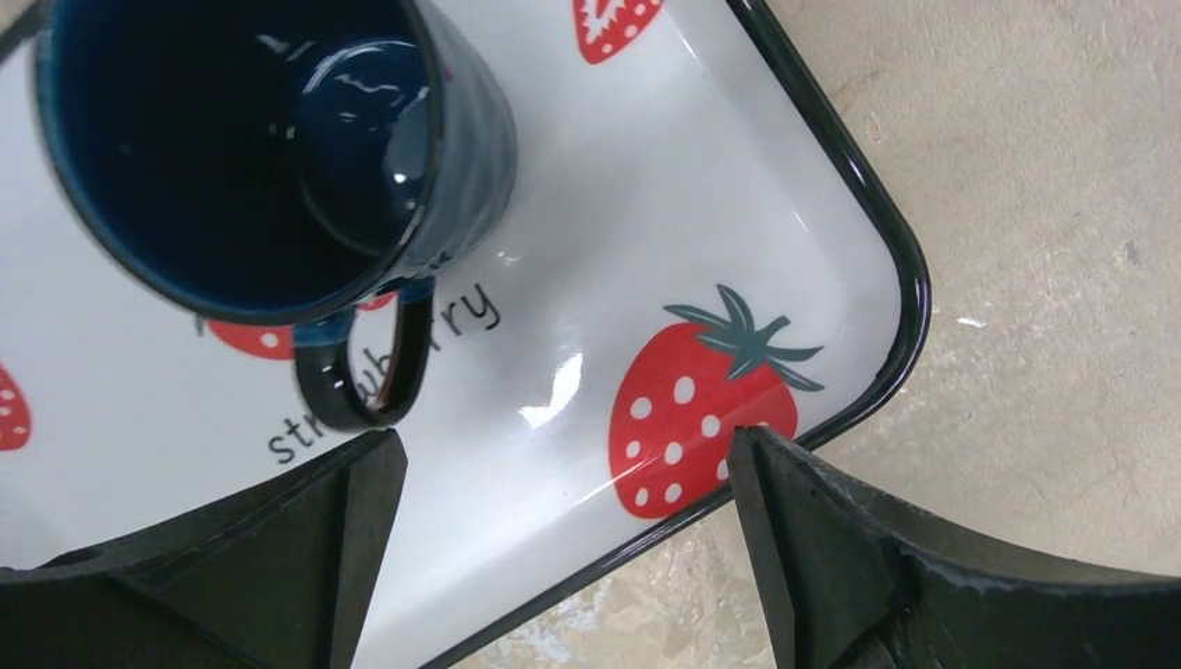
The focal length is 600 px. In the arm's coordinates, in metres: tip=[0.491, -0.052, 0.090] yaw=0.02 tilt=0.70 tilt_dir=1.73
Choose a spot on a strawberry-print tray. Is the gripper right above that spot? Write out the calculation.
Strawberry-print tray: at (687, 300)
Spot straight below the gripper: (598, 385)
Offset right in the picture ≈ 0.031 m
Offset up in the picture ≈ 0.031 m
Picture right, in the arm's axes = (cos(yaw), sin(yaw)) = (cos(0.02), sin(0.02)) = (1.000, 0.020)
Picture up, in the arm's axes = (-sin(yaw), cos(yaw)) = (-0.020, 1.000)
Move = offset right × picture right + offset up × picture up = 0.031 × (1.000, 0.020) + 0.031 × (-0.020, 1.000) = (0.030, 0.032) m
Target = tip + move = (0.491, -0.052) + (0.030, 0.032) = (0.521, -0.020) m
Length of the move = √(0.030² + 0.032²) = 0.044 m
Lined up (within 0.02 m)? 0.044 ≥ 0.02, so no
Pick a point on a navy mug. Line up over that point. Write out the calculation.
Navy mug: at (280, 133)
Spot straight below the gripper: (598, 385)
Offset right in the picture ≈ -0.103 m
Offset up in the picture ≈ 0.085 m
Picture right, in the arm's axes = (cos(yaw), sin(yaw)) = (cos(0.02), sin(0.02)) = (1.000, 0.020)
Picture up, in the arm's axes = (-sin(yaw), cos(yaw)) = (-0.020, 1.000)
Move = offset right × picture right + offset up × picture up = -0.103 × (1.000, 0.020) + 0.085 × (-0.020, 1.000) = (-0.105, 0.083) m
Target = tip + move = (0.491, -0.052) + (-0.105, 0.083) = (0.386, 0.031) m
Length of the move = √((-0.105)² + 0.083²) = 0.134 m
Lined up before the move (within 0.02 m)? 0.134 ≥ 0.02, so no
